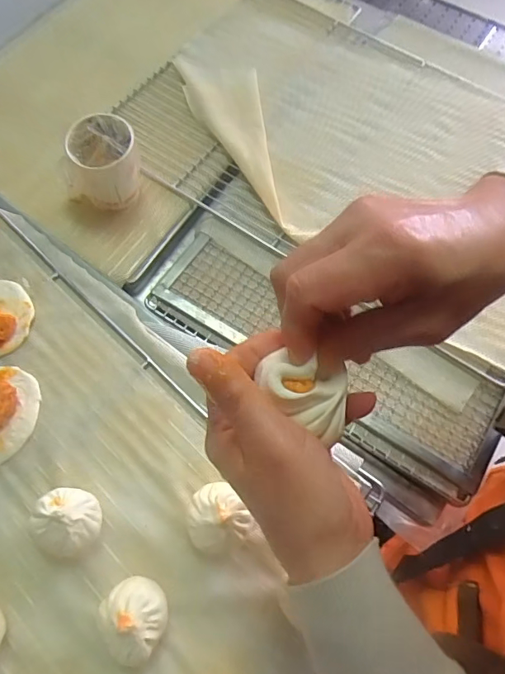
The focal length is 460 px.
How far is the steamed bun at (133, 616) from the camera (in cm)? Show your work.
Endpoints: (133, 575), (133, 668)
True size: about 7.2 cm
Apparent size = 668 - 575 = 93 px
Distance from the camera = focal length * true size / apparent size = 460 * 7.2 / 93 = 35.6 cm
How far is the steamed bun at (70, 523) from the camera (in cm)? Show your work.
Endpoints: (28, 523), (102, 523)
True size: about 6.1 cm
Apparent size = 102 - 28 = 74 px
Distance from the camera = focal length * true size / apparent size = 460 * 6.1 / 74 = 37.9 cm
